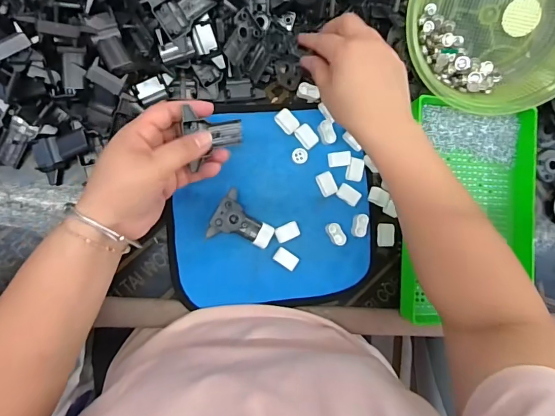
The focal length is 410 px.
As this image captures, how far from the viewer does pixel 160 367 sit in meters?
0.331

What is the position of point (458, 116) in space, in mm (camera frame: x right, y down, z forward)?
(207, -104, 464)

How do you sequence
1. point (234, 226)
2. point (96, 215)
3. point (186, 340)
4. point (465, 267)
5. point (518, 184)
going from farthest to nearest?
point (518, 184) > point (234, 226) > point (186, 340) > point (465, 267) > point (96, 215)

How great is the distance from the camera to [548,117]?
49.4cm

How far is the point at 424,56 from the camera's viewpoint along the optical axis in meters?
0.452

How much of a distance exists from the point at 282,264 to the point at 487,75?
12.39 inches

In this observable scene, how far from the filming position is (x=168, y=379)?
307mm

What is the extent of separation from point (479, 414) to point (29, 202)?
0.433m

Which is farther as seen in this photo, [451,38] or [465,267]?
[451,38]

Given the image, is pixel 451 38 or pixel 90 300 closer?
pixel 90 300

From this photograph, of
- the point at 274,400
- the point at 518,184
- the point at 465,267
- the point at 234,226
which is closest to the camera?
the point at 274,400

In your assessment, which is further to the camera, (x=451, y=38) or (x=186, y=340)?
(x=451, y=38)

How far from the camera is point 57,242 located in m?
0.292

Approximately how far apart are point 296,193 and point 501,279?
0.701ft

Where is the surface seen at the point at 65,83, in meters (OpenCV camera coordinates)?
(-0.199, -0.117, 0.381)

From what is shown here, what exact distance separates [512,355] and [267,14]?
15.13 inches

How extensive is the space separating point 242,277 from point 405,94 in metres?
0.243

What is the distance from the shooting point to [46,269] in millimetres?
294

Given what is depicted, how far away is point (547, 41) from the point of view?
0.451 metres

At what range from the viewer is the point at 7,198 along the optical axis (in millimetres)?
401

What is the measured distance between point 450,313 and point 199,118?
27.5 centimetres

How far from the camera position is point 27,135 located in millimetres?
401

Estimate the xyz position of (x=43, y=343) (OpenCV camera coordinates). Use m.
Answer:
(-0.172, 0.100, 0.299)
